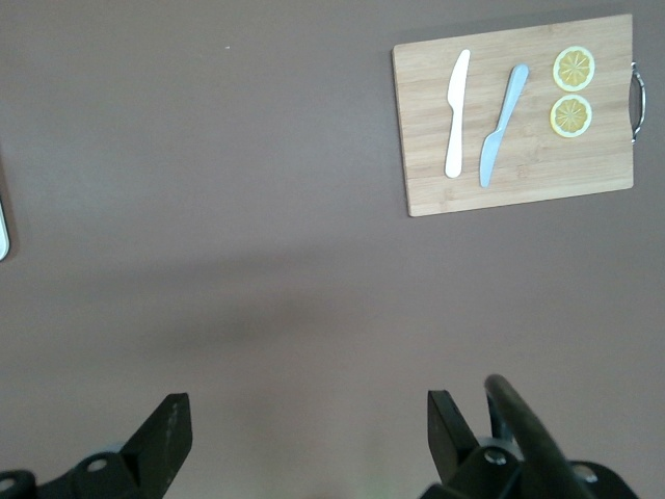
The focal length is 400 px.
Prompt: What's the camera's distance to the bamboo cutting board located at x=514, y=115? Answer in centimetres. Answer in JSON.
Response: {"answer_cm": 56.3}

Prompt: The point at x=433, y=35: how much farther than the point at x=462, y=436? Answer in centimetres. Answer in JSON.
Response: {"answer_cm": 44.1}

Prompt: For this image, determine the depth of the point at x=344, y=253. Answer in centimetres. Answer in JSON.
Response: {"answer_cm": 60.2}

